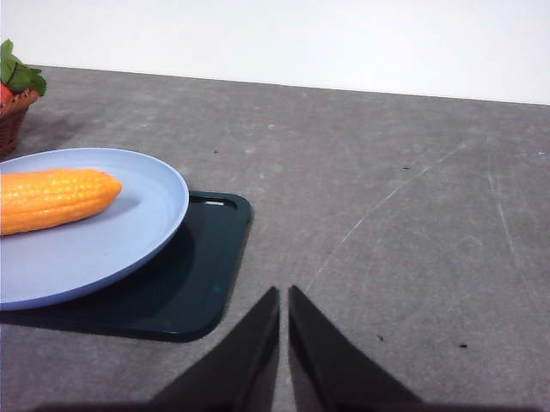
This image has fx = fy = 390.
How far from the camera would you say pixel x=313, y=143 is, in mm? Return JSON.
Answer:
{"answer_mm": 487}
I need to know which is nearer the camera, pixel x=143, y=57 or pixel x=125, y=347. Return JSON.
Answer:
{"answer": "pixel x=125, y=347"}
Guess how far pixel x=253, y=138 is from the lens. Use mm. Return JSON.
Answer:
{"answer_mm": 491}
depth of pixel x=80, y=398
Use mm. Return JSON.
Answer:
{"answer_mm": 205}
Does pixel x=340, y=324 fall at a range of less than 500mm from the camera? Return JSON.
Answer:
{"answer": true}
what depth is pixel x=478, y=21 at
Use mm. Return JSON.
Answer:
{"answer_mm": 599}
